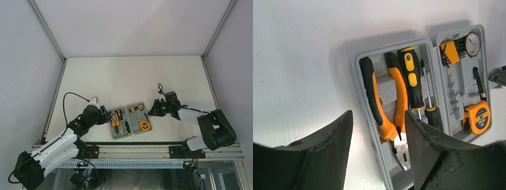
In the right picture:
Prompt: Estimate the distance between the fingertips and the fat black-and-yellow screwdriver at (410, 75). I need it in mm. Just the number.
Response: 78

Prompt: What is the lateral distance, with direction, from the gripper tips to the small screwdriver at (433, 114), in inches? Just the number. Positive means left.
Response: -3.2

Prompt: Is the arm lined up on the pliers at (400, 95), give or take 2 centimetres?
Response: no

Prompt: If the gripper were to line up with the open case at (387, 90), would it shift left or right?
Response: right

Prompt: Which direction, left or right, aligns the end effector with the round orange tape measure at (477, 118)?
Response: right

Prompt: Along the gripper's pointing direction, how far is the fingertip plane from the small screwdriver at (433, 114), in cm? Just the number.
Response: 4.3

